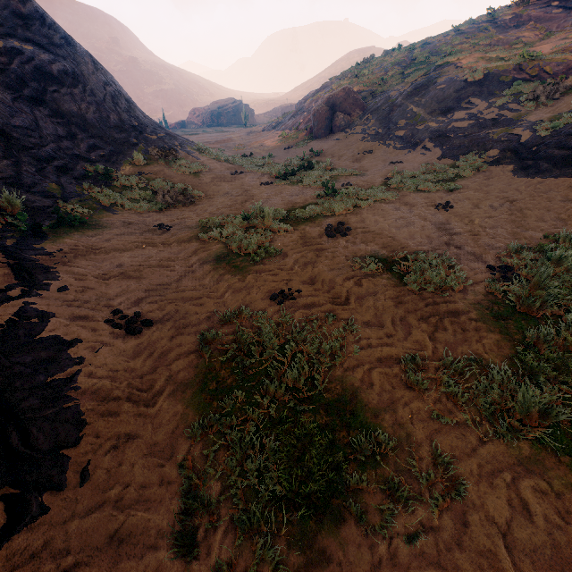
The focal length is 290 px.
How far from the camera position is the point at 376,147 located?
14.8 m

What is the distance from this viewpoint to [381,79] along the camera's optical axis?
22078 mm

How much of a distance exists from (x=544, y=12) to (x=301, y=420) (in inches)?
1220

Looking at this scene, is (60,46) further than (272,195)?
Yes

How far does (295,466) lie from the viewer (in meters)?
2.33

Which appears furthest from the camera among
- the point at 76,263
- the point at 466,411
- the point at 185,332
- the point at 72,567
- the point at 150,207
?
the point at 150,207

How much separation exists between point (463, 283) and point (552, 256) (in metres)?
1.61

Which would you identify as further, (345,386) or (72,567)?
(345,386)

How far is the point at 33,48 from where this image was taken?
35.7ft

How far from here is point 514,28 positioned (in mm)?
19656

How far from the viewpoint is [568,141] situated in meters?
8.19

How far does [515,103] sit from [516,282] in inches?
463

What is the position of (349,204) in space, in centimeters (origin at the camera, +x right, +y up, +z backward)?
(176, 229, -800)

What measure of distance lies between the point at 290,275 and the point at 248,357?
2009 mm

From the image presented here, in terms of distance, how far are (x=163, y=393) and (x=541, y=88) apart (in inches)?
627

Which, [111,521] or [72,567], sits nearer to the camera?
[72,567]

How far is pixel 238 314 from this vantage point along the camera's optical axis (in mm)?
4035

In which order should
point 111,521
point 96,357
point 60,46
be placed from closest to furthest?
point 111,521 < point 96,357 < point 60,46

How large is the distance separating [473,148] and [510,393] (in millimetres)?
11309

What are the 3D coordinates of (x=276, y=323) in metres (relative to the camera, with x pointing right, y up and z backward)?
(-0.13, -0.52, -3.94)

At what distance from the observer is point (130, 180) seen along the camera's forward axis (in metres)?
10.0

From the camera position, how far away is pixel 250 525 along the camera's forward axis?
6.68 ft

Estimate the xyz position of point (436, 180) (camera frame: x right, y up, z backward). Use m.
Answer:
(5.14, 3.61, -9.76)
